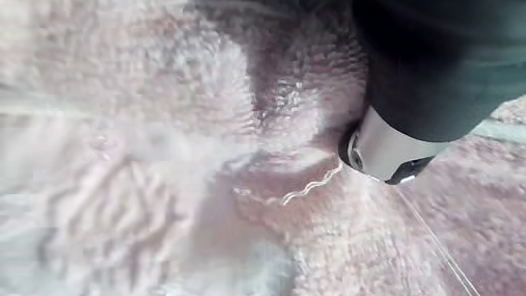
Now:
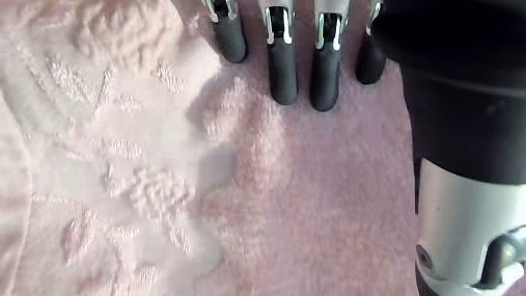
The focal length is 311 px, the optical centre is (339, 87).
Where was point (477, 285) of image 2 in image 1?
on the gripper
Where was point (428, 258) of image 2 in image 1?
on the gripper
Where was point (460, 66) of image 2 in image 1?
on the gripper
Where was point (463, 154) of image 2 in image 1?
on the gripper
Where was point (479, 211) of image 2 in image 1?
moved
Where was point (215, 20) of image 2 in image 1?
moved
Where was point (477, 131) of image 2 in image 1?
on the gripper
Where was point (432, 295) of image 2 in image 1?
on the gripper
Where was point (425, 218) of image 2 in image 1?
on the gripper
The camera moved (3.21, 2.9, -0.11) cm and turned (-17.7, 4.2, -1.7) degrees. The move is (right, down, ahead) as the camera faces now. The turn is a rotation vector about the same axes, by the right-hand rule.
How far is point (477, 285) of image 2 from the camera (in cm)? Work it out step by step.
In image 1: it moves with the camera, so can't triangulate
Estimated depth ≈ 6.7 cm
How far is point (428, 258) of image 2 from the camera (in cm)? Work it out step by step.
In image 1: it moves with the camera, so can't triangulate
Estimated depth ≈ 7.3 cm
